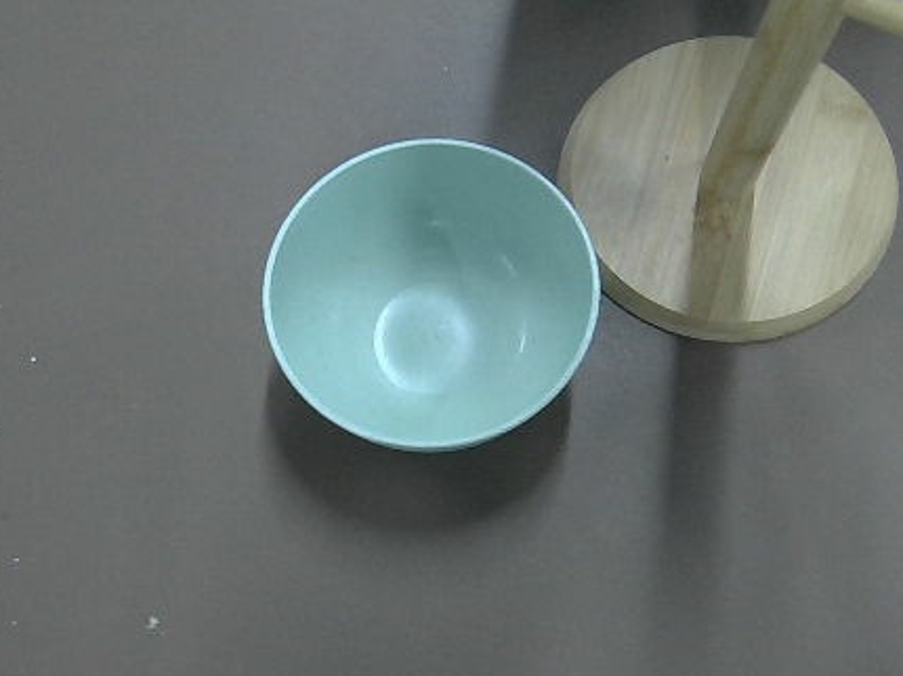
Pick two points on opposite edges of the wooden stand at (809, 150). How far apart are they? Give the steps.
Real size ≈ 12.6 cm
Opposite edges: (698, 40), (892, 232)
Size in the image = √((892 − 698)² + (232 − 40)²) = 273 px
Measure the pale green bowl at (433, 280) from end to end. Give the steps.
Real size ≈ 13.1 cm
Opposite edges: (286, 222), (575, 366)
Size in the image = √((575 − 286)² + (366 − 222)²) = 323 px
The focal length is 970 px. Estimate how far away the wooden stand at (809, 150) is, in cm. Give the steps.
Depth = focal length × real size ÷ size in the image = 970 × 12.6 ÷ 273 = 44.8 cm
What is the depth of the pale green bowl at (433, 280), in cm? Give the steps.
Depth = focal length × real size ÷ size in the image = 970 × 13.1 ÷ 323 = 39.3 cm
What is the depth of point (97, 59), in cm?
49.1
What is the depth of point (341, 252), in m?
0.42
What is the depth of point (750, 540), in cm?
40.5
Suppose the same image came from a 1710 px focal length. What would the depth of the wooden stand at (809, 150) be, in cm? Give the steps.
Depth = focal length × real size ÷ size in the image = 1710 × 12.6 ÷ 273 = 78.9 cm
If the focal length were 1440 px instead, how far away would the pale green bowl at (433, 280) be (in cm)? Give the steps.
Depth = focal length × real size ÷ size in the image = 1440 × 13.1 ÷ 323 = 58.4 cm
